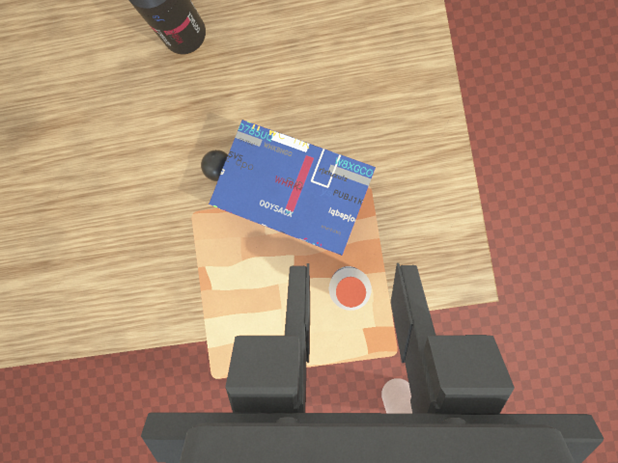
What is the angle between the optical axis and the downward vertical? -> 6°
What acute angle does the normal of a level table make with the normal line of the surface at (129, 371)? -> 0°
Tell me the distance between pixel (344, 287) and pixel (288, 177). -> 160 millimetres
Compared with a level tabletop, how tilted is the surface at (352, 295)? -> 0°
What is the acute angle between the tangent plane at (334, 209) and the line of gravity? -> 90°
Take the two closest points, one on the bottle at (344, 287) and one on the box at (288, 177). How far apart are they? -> 15 millimetres
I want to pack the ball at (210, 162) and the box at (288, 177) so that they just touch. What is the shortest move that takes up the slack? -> 7 millimetres
